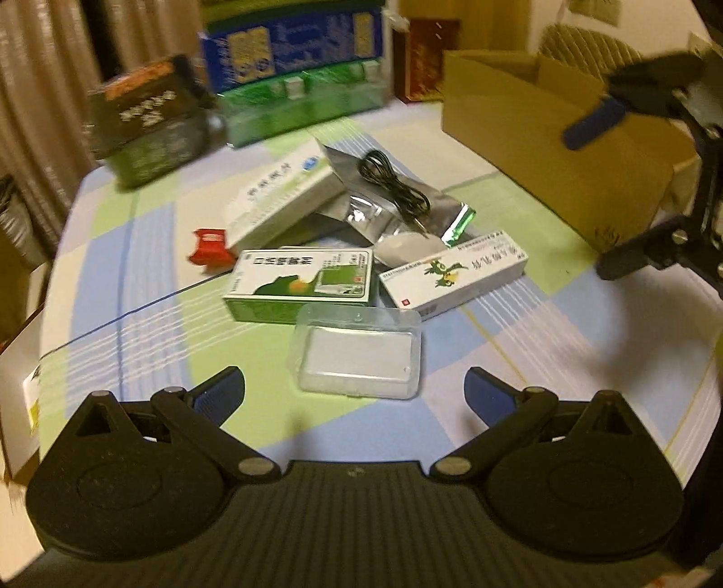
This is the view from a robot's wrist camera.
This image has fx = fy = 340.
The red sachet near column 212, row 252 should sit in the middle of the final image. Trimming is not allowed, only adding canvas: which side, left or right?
left
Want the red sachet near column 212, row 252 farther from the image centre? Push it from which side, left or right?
right
